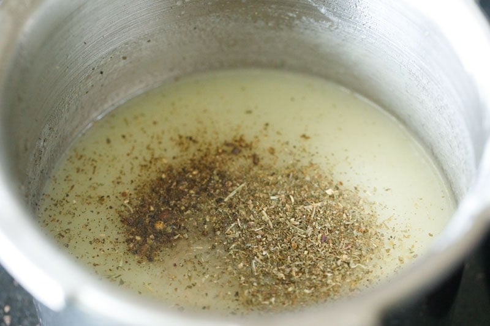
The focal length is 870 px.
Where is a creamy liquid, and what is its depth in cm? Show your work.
Pixel: (220, 118)
Edges: (45, 195), (428, 155)
Apparent size = sqrt((428 - 45)^2 + (195 - 155)^2) = 385 px
True size ≈ 15.5 cm
Distance from the camera = focal length * true size / apparent size = 870 * 15.5 / 385 = 35.0 cm
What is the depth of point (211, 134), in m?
0.361
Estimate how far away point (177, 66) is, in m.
0.376
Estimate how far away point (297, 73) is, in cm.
38.2
